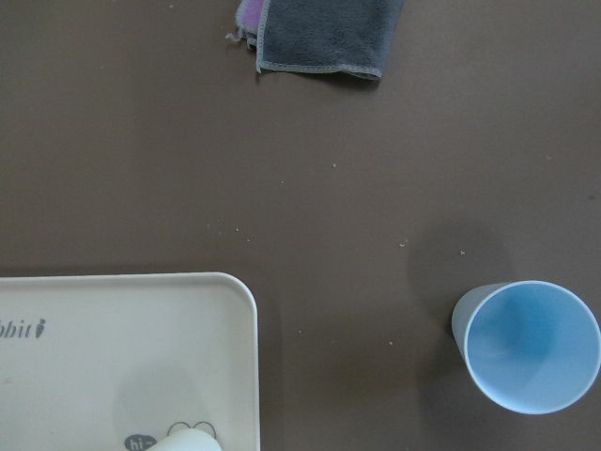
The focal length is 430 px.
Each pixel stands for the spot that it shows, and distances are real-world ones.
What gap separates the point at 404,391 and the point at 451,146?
19.6 cm

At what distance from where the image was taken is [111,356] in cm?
36.7

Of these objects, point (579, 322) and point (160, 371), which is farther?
point (160, 371)

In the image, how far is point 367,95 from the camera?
355 mm

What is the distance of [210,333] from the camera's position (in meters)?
0.357

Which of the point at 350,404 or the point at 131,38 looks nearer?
the point at 350,404

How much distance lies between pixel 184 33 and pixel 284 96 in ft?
0.348

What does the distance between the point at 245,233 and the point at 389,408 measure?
0.179 m

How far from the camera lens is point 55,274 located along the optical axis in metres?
0.379

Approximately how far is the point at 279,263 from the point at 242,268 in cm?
3.1

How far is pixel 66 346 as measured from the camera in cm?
37.3

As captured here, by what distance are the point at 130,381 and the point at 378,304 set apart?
21.6 cm

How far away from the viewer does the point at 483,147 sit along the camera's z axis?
341mm

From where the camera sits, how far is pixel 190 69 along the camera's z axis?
1.229ft

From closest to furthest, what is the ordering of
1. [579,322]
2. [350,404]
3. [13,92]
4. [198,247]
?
[579,322], [350,404], [198,247], [13,92]

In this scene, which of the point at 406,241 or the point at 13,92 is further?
the point at 13,92

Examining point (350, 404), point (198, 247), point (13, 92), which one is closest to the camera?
point (350, 404)

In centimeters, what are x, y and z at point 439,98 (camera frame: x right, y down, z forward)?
(11.0, -10.1, 34.7)

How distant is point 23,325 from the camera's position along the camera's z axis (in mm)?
379

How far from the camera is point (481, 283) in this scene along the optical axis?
336mm

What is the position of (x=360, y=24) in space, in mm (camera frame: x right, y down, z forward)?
(47, -159, 347)

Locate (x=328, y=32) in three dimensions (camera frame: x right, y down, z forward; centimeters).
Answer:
(2.1, -15.5, 35.2)

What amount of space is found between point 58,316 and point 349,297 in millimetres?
251
